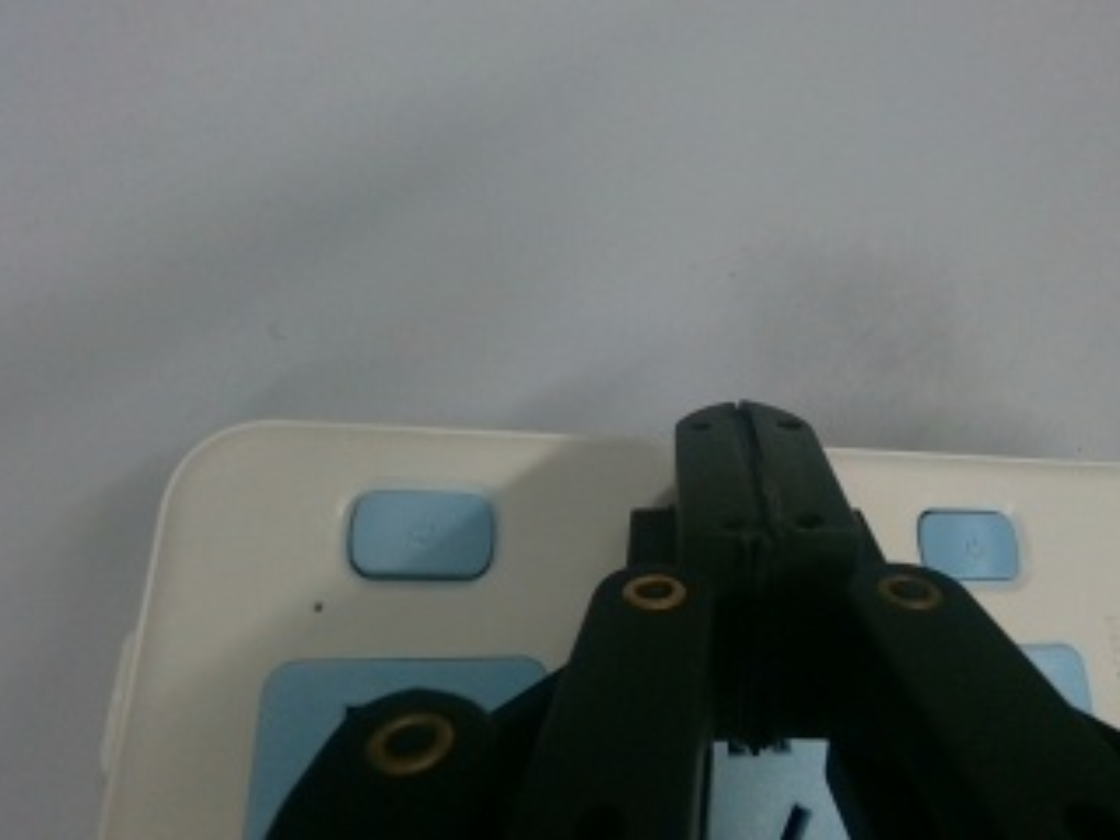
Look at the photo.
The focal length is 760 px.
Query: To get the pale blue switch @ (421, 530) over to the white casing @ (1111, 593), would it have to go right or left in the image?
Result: Right.
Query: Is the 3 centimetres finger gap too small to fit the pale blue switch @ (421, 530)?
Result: Nope.
